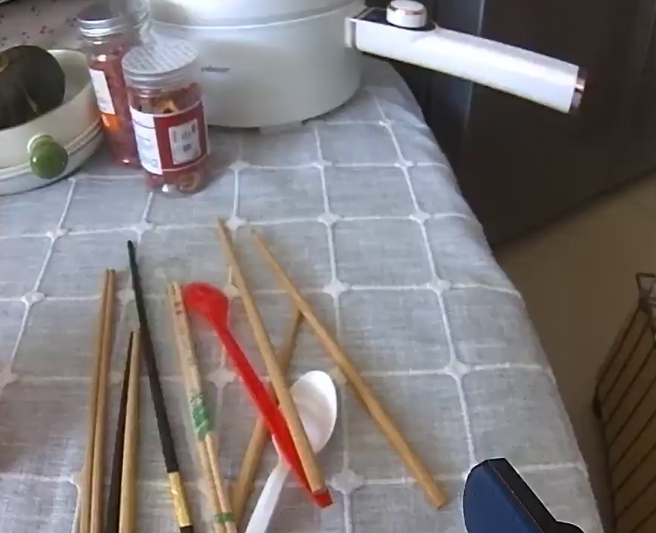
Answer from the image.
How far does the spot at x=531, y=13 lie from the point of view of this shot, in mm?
About 565 mm.
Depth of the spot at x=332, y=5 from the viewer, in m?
About 0.445 m.
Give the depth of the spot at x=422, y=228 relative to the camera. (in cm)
About 42.7 cm.
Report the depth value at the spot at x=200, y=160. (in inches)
About 17.2 in.
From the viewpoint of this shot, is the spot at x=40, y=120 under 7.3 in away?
No.
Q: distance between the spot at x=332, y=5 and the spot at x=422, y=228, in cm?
About 20.9 cm.
